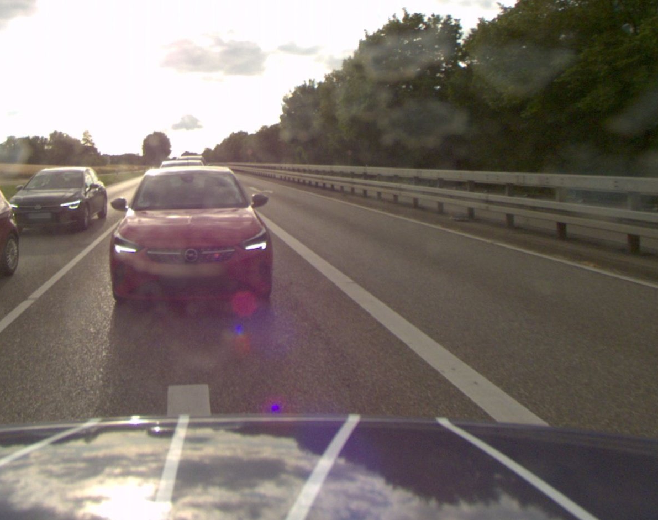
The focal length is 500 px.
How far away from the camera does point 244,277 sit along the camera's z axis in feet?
15.8

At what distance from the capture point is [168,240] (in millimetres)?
4848

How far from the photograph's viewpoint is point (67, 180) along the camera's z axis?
11113mm

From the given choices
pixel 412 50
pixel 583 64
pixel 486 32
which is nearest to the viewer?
pixel 583 64

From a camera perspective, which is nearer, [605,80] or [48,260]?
[48,260]

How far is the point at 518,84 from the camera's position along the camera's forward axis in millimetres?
25237

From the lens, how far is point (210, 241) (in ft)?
16.0

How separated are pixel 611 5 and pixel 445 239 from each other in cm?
1833

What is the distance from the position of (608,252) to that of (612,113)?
1737cm

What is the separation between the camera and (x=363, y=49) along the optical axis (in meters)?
43.6

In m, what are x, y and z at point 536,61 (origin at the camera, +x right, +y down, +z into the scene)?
(8.56, -8.65, 23.82)

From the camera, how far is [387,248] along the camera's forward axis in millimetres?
9576

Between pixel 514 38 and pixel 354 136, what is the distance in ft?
80.9

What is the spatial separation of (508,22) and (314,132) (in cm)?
4527

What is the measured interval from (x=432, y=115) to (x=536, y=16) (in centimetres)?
1459

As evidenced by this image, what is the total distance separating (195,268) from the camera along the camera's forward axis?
468 cm

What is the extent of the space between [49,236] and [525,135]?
88.5ft

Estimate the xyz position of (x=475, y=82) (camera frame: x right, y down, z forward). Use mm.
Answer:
(7505, -9598, 28976)

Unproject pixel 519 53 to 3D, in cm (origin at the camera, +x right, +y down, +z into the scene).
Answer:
(777, -887, 2331)

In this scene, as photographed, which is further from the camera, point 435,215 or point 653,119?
point 653,119

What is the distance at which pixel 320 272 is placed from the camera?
7621mm

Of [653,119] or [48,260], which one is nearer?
[48,260]

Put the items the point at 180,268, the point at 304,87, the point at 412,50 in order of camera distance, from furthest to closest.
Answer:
1. the point at 304,87
2. the point at 412,50
3. the point at 180,268
